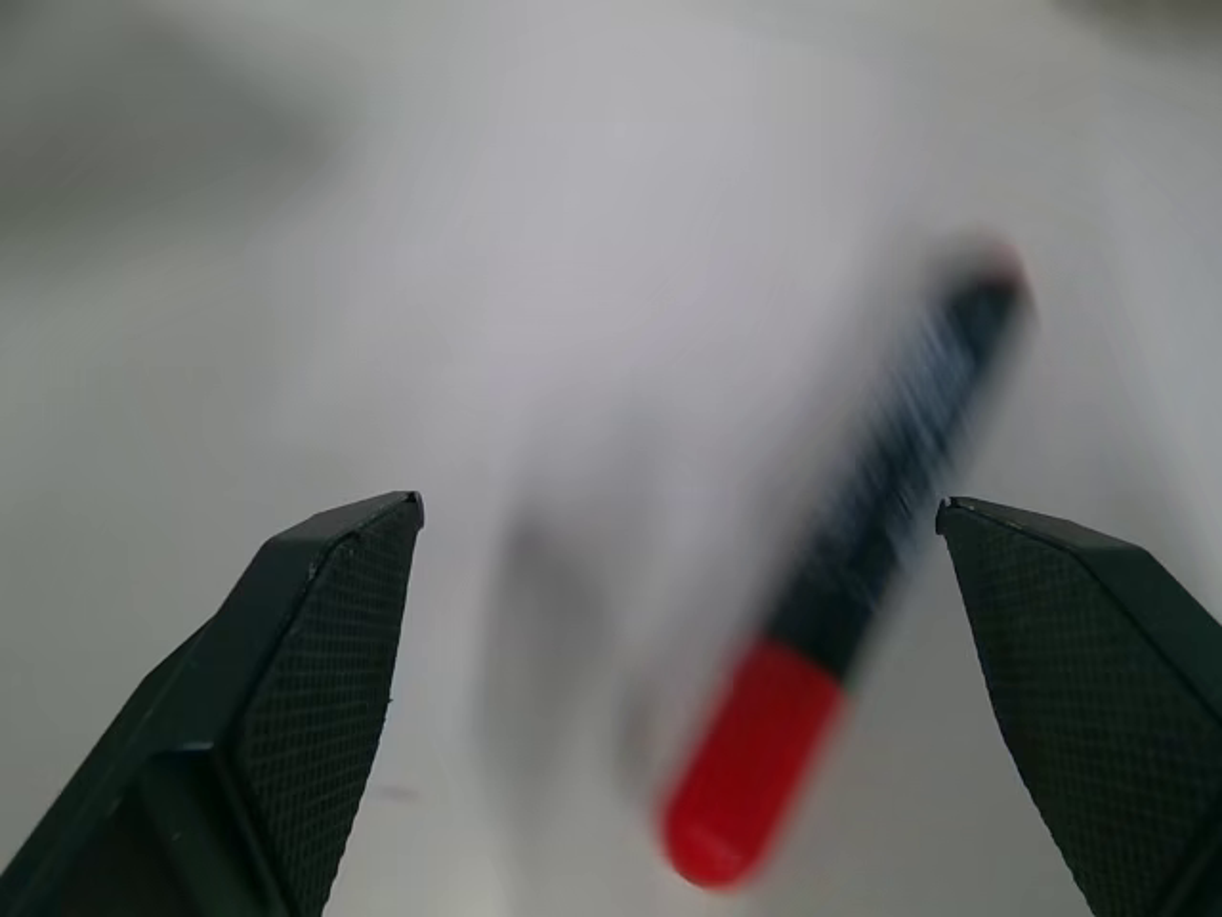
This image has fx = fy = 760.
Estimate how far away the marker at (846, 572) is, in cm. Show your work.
Physical size ≈ 1.5 cm
Endpoints: (802, 549), (886, 593)
Size in the image = √((886 - 802)² + (593 - 549)²) = 95 px
Depth = focal length × physical size / size in the image = 760 × 1.5 / 95 = 12.0 cm
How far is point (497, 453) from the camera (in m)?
0.135
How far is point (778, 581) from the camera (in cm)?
12.8
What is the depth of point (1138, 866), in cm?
6.3
